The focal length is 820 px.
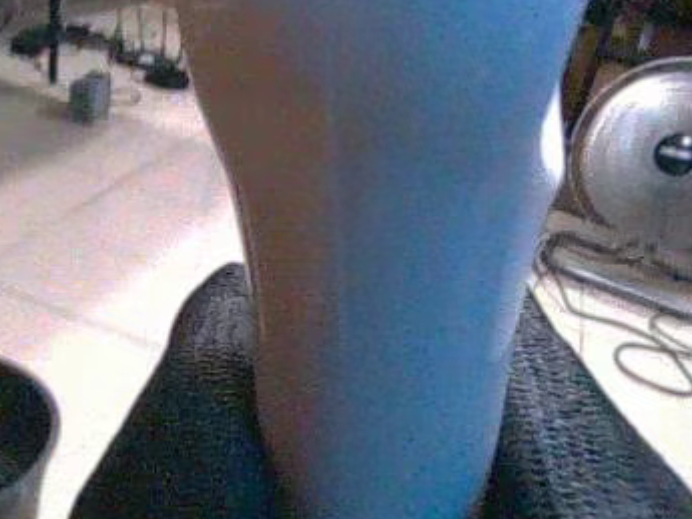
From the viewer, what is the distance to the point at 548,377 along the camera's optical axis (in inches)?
2.74

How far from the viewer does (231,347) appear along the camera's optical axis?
68 millimetres

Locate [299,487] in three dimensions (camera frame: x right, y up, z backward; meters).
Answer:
(-0.004, -0.017, -0.063)

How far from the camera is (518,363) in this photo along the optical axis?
70mm

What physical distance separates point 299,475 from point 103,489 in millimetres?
15

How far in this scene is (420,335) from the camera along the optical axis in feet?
0.182

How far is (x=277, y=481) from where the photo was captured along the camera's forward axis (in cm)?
6.4

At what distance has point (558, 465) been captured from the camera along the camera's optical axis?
6.3 centimetres

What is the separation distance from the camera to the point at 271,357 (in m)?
0.060

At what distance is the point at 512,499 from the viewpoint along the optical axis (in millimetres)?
63

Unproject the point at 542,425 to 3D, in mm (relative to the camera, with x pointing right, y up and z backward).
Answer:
(15, -13, -66)

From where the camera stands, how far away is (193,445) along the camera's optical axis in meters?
0.060

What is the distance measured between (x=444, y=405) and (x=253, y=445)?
0.58 inches

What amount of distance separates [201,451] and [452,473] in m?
0.019

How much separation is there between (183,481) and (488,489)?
0.024 m

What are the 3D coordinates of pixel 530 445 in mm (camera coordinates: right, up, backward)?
(14, -14, -65)
